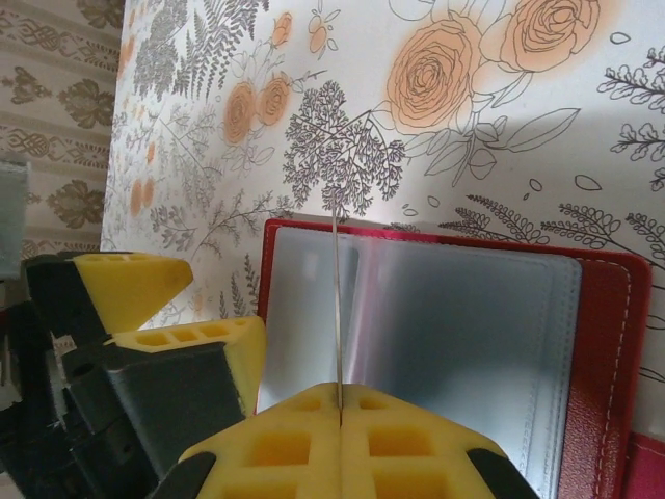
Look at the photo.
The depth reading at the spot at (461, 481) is 5.6 centimeters.
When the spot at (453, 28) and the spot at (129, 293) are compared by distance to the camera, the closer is the spot at (453, 28).
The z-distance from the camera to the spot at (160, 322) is 33.5 centimeters.
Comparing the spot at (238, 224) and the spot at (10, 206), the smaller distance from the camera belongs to the spot at (10, 206).
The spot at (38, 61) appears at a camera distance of 52.6 centimeters.
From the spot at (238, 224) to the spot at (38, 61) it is 49.1 centimeters.
